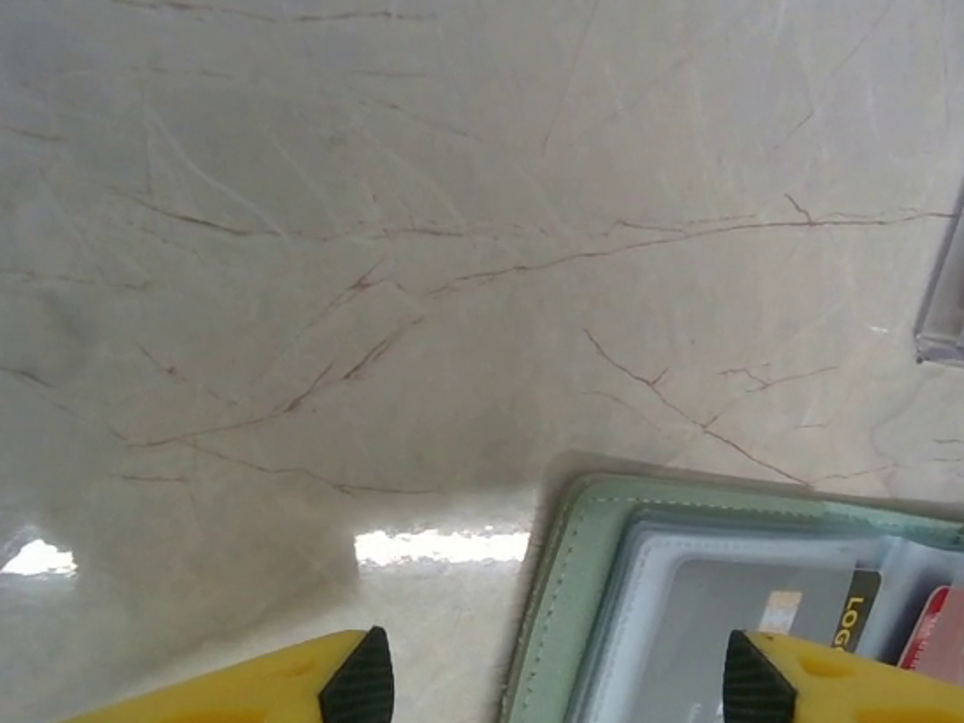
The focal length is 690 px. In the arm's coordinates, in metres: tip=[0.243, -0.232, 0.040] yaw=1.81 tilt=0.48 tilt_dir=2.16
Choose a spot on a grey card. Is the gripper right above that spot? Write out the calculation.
Grey card: at (683, 649)
Going straight down, the gripper lands at: (492, 582)
Gap right in the image ~ 0.031 m
Gap up in the image ~ -0.017 m
Image right, in the arm's axes = (cos(yaw), sin(yaw)) = (cos(1.81), sin(1.81)) = (-0.237, 0.972)
Image up, in the arm's axes = (-sin(yaw), cos(yaw)) = (-0.972, -0.237)
Move = gap right * image right + gap up * image up = 0.031 * (-0.237, 0.972) + (-0.017) * (-0.972, -0.237) = (0.009, 0.034) m
New position = tip + move = (0.243, -0.232) + (0.009, 0.034) = (0.252, -0.198) m
Distance to move = sqrt(0.009**2 + 0.034**2) = 0.035 m
Lined up (within 0.02 m)? 0.035 >= 0.02, so no
